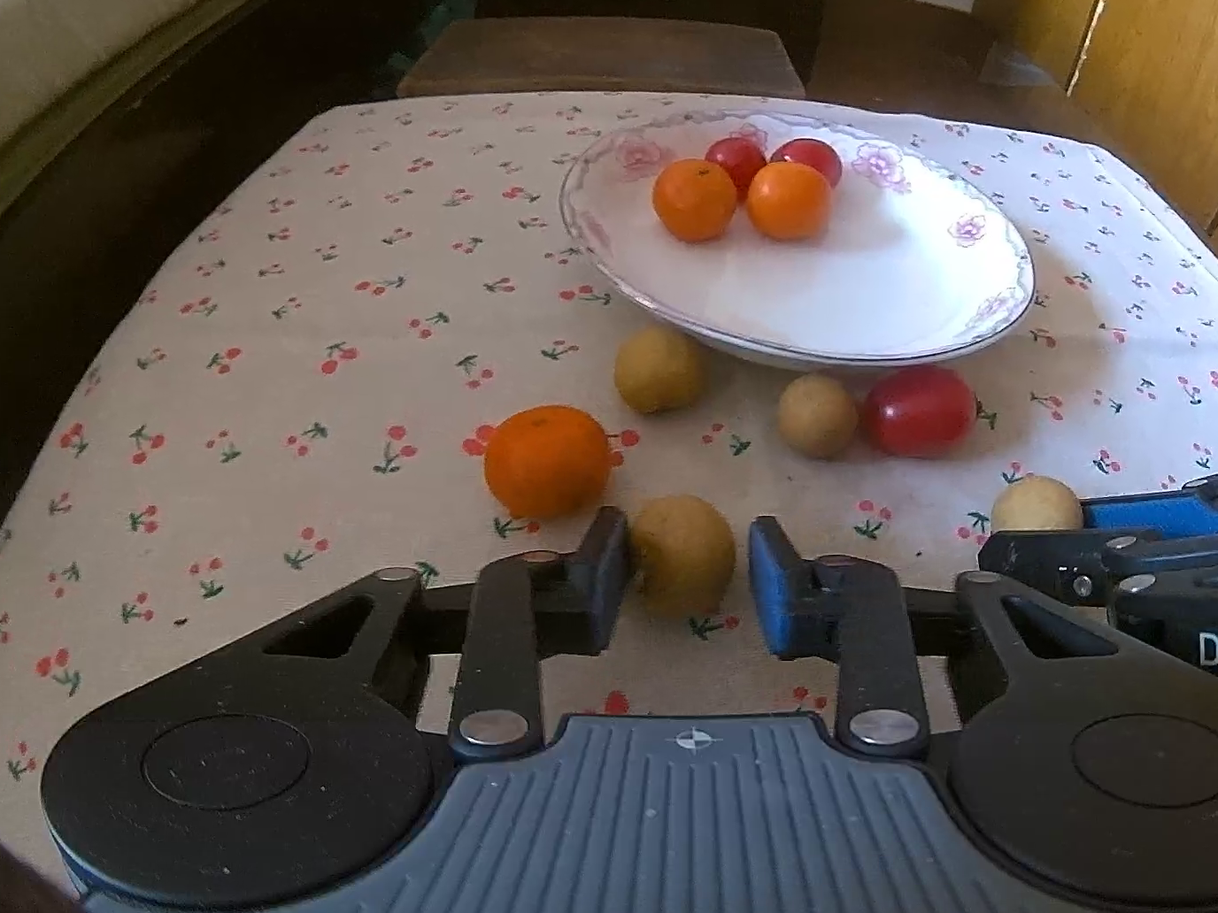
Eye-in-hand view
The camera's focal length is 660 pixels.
After the red tomato at (919, 411) and the loose orange at (547, 460) trade places, the loose orange at (547, 460) ends up on which side of where it started in the image, right or left?

right

From the camera's view, would pushing the red tomato at (919, 411) on its right side make it slide toward the loose orange at (547, 460)?

yes

